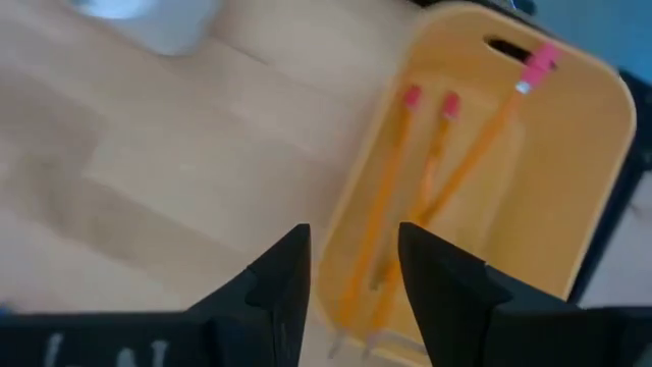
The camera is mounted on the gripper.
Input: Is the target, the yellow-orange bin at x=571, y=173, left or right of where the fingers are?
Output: right
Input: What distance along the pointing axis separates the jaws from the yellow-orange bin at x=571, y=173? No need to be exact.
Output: around 0.11 metres
